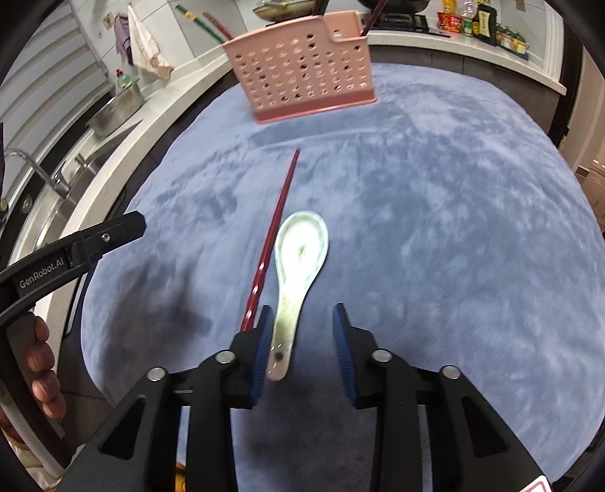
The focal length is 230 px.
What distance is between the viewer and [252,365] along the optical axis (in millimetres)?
76

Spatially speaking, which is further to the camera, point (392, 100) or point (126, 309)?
point (392, 100)

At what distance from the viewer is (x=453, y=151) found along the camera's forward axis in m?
0.193

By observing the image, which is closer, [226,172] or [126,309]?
[126,309]

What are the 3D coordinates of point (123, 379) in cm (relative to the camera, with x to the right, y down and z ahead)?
(-18.5, 12.8, 16.0)

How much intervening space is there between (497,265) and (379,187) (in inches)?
4.79

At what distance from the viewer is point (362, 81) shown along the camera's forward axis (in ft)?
0.832

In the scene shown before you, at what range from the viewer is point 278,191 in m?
0.222

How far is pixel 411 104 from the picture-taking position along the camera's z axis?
25.1 centimetres

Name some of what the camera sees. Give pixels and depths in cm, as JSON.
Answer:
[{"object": "blue cloth", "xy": [435, 212], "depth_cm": 16.8}, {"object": "dark red chopstick", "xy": [270, 234], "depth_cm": 19.9}, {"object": "pink perforated utensil holder", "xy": [306, 72], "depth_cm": 23.9}, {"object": "white ceramic spoon", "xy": [298, 261], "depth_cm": 17.4}]

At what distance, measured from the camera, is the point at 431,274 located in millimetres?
148

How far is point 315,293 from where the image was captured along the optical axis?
0.537 ft

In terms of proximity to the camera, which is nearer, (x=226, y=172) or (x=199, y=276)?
(x=199, y=276)

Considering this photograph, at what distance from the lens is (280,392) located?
0.442 feet

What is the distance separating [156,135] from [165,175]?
0.604ft

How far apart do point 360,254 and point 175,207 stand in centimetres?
22.2

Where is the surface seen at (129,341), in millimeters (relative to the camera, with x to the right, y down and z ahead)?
(-181, 90, 181)

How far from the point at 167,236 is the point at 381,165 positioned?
238 mm
